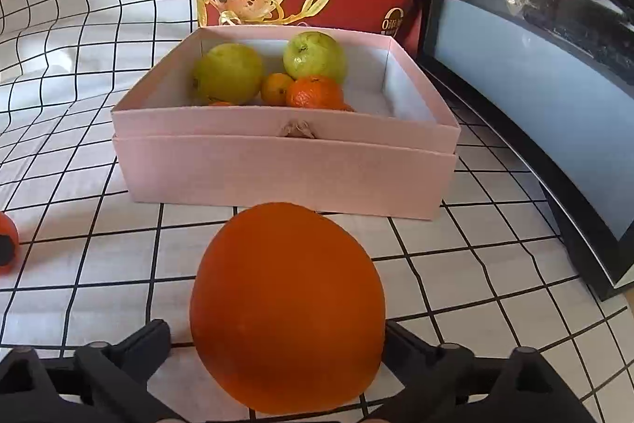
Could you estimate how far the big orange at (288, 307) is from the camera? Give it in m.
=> Approximately 0.092 m.
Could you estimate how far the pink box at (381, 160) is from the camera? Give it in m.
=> Approximately 0.179 m.
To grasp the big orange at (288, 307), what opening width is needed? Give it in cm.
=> Approximately 6.1 cm.
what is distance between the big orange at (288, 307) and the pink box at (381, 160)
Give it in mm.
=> Approximately 120 mm.
